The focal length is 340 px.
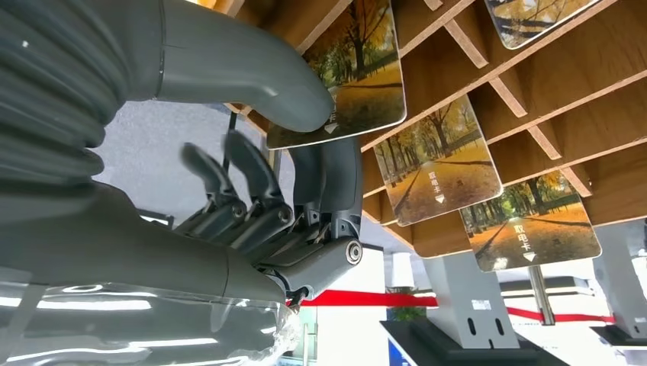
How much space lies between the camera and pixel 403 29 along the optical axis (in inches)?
5.04

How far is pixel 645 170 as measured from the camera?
14.8 cm
